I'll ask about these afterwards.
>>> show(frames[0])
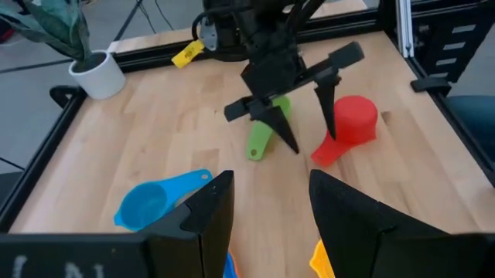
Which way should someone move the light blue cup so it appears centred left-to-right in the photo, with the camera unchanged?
right
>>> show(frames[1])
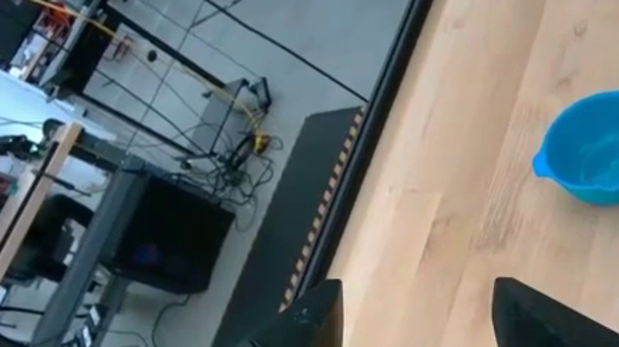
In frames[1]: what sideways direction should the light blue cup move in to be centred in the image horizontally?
left
